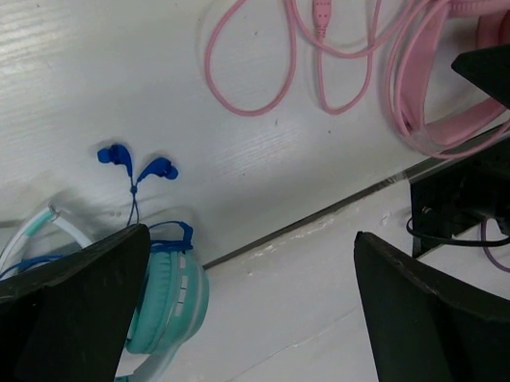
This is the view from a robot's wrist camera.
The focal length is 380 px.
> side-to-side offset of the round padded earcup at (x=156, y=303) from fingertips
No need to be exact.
Left 3 inches
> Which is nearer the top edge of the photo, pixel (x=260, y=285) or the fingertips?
The fingertips
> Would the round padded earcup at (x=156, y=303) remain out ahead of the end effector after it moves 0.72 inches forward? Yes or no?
Yes
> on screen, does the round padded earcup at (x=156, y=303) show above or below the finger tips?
Below
